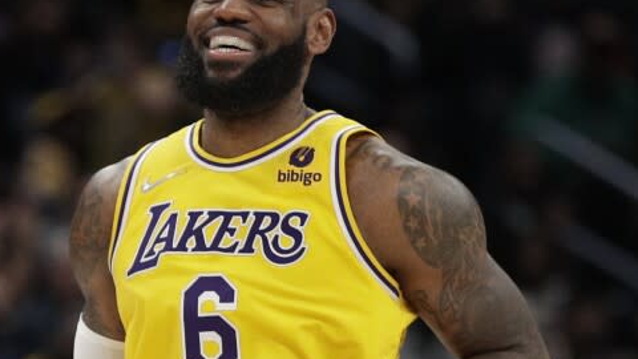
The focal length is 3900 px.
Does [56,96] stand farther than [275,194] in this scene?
Yes

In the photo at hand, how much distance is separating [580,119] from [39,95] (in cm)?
407

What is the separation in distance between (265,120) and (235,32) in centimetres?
36

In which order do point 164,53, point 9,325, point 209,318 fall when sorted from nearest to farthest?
1. point 209,318
2. point 9,325
3. point 164,53

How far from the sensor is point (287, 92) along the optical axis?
31.6ft

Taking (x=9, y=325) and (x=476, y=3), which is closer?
(x=9, y=325)

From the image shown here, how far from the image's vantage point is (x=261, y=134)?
382 inches

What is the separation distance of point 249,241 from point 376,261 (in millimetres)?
310

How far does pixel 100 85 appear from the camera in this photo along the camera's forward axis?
25.5m

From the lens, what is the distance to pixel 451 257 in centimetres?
920

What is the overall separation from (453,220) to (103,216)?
1.22 metres

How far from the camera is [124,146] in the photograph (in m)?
25.0

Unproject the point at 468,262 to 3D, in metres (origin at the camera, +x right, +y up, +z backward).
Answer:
(0.35, -0.20, -9.25)

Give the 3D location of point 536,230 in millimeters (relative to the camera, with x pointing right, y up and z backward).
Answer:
(1465, -345, -26298)

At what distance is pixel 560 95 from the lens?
27.8m

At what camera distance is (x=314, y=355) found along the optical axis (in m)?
9.14

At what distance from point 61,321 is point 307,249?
13313 millimetres

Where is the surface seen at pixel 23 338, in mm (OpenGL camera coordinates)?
(-1689, -907, -22222)

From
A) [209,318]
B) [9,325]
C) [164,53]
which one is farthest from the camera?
[164,53]

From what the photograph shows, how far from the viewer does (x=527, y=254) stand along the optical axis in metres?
25.6

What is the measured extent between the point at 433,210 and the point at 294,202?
370 mm

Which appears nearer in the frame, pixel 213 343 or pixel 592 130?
pixel 213 343

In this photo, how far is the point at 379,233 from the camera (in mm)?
9247
